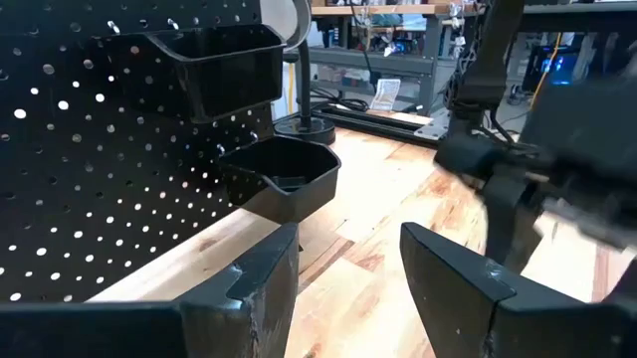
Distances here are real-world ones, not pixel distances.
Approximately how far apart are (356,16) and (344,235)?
224.0cm

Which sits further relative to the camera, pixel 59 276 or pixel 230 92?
pixel 59 276

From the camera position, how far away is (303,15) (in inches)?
19.20

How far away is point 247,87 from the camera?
0.218 metres

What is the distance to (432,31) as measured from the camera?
1.974 metres

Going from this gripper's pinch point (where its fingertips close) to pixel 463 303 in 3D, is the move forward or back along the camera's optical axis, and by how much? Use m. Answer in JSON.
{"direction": "back", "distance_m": 0.042}

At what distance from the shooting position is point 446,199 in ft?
1.540

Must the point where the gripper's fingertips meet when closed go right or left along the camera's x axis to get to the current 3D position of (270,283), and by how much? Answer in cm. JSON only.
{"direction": "left", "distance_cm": 2.2}

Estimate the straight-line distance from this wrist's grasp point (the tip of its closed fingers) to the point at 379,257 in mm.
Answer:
267

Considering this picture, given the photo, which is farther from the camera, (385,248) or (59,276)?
(385,248)

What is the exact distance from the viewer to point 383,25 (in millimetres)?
2304

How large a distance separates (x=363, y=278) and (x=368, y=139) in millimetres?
405

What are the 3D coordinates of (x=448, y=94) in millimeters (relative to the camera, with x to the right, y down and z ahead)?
(233, -161, 586)

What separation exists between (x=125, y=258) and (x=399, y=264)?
277 mm

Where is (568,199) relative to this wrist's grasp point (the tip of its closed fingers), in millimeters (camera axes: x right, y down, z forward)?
(118, -10, 55)

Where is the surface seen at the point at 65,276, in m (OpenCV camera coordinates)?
(-0.214, 0.079, 0.266)

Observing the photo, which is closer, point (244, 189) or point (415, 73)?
point (244, 189)

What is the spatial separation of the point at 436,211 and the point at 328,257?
0.176 meters

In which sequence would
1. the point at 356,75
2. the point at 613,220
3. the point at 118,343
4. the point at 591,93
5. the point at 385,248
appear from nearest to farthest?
the point at 118,343 < the point at 591,93 < the point at 613,220 < the point at 385,248 < the point at 356,75

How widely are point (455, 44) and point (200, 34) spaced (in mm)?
2248

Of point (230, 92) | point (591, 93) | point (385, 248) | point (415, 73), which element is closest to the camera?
point (591, 93)

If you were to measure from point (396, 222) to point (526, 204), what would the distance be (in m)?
0.243

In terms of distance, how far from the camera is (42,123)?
0.228 metres

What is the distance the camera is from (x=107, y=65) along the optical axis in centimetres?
25.2

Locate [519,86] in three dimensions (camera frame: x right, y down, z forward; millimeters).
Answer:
(2232, -1091, 3593)

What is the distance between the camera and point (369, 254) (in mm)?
368

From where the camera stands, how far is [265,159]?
0.400 metres
